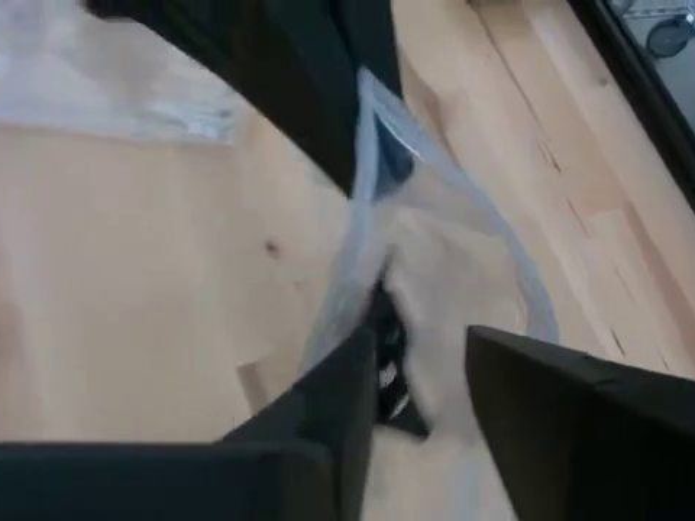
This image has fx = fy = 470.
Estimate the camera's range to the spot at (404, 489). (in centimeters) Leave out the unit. 24.6
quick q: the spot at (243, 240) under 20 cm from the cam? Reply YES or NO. NO.
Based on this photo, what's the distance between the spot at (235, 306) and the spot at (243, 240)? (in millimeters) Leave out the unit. 39
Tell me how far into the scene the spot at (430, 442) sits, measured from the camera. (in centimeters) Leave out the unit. 25.7
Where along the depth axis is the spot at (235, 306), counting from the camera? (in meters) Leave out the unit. 0.262
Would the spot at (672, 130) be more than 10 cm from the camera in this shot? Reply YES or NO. YES.
